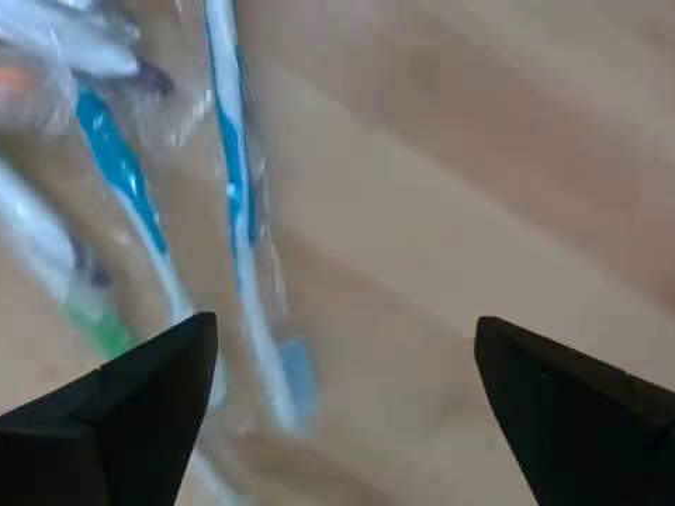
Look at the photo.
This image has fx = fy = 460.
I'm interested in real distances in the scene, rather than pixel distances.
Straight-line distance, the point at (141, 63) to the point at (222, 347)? 9.7 centimetres
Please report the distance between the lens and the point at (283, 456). 17.1 centimetres
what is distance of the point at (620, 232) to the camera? 15.6 centimetres
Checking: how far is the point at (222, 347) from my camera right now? 16.2 centimetres
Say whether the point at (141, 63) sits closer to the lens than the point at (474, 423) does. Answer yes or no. yes
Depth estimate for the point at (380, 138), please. 14.8 centimetres
